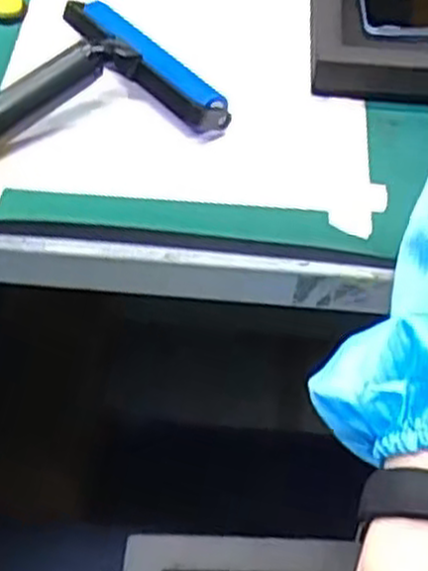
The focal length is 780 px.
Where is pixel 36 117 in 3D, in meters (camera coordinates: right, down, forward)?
(-0.124, -0.116, 0.555)

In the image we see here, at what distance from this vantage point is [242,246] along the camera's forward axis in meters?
0.48

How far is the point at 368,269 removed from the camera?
481 millimetres

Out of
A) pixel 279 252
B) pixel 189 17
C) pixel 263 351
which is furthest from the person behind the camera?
pixel 263 351

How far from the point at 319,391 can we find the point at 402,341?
0.167ft

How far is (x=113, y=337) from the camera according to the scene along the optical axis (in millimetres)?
862

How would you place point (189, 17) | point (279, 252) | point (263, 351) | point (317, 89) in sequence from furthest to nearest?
point (263, 351)
point (189, 17)
point (317, 89)
point (279, 252)

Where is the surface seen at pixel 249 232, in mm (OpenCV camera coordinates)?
(21, -31, 482)

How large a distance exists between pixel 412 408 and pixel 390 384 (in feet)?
0.05

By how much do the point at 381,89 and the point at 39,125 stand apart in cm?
24.7

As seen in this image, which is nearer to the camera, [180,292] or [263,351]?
[180,292]

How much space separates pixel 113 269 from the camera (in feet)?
1.65

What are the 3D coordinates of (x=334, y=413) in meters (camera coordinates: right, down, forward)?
(0.059, 0.063, 0.377)

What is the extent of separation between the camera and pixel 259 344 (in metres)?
0.86

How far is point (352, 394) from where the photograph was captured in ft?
1.19

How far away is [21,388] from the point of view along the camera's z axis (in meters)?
0.89

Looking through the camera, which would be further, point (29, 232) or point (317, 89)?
point (317, 89)

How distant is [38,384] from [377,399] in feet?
2.00

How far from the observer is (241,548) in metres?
0.41

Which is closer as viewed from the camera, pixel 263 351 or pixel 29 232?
pixel 29 232

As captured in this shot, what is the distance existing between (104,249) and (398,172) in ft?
0.67

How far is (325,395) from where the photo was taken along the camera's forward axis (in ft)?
1.24

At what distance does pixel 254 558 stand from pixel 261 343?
0.47m
